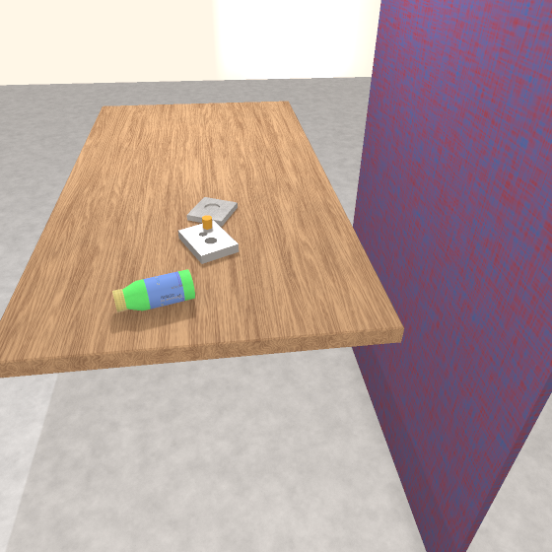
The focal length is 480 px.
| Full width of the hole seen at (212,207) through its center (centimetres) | 2.8 |
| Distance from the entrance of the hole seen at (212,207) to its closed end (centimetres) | 0.4 |
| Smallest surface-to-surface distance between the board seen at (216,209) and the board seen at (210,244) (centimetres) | 0.8 |
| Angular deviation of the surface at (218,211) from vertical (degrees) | 83 |
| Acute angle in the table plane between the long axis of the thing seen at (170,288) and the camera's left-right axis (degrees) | 23 |
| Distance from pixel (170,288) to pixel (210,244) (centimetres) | 14.6 |
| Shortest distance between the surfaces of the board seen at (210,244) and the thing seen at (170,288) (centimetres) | 6.1 |
